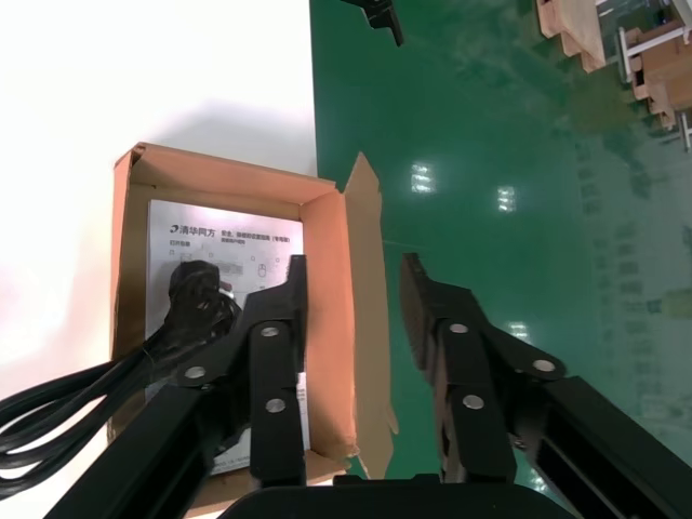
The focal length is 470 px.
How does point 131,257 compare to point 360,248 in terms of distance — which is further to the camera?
point 360,248

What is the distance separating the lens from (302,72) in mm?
523

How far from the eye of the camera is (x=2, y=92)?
312 millimetres

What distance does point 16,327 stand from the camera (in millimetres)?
296

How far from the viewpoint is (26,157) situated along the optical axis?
31.7cm

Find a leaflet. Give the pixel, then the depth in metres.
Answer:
(189, 227), 0.387 metres

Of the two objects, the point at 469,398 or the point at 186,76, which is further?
the point at 186,76

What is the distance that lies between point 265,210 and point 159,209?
102mm

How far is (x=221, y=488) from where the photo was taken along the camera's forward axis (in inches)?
13.66

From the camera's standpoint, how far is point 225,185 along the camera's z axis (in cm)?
39.7

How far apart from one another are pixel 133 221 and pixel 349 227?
0.18 metres

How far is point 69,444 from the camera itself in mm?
261

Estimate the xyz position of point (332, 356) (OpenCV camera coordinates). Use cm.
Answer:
(-1.3, 9.0, 43.6)

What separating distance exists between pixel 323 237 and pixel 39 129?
0.24 m

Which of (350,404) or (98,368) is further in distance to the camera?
(350,404)

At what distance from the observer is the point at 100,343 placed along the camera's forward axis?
0.33 meters

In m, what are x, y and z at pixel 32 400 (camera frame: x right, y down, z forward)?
(-0.182, 0.082, 0.263)

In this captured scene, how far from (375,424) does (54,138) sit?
377 millimetres
